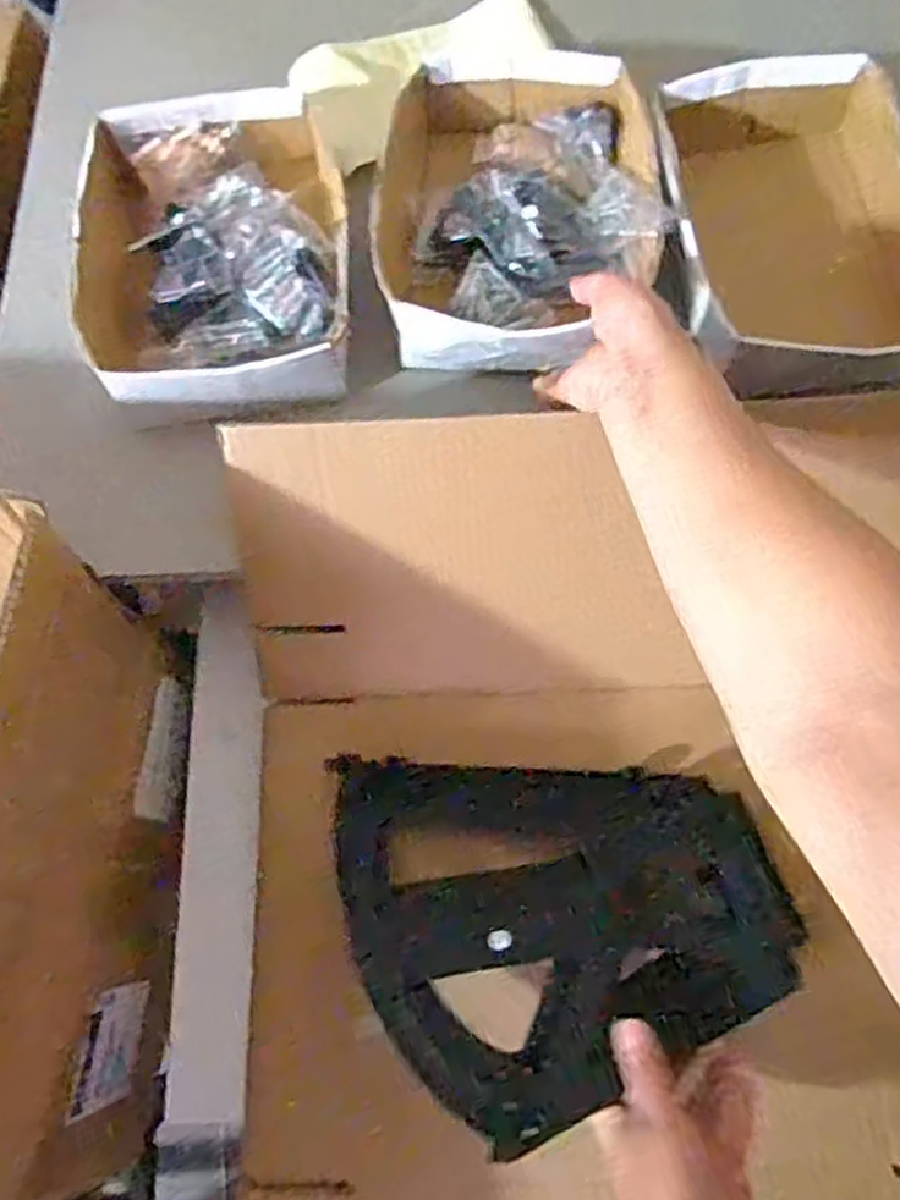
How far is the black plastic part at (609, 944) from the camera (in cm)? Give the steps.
Edge pixels: (348, 941), (806, 941)
True span ~ 28.3 cm
Span in pixels = 806 - 348 = 458 px
Focal length ~ 890 px
Depth = focal length * true span / span in pixels = 890 * 28.3 / 458 = 55.0 cm
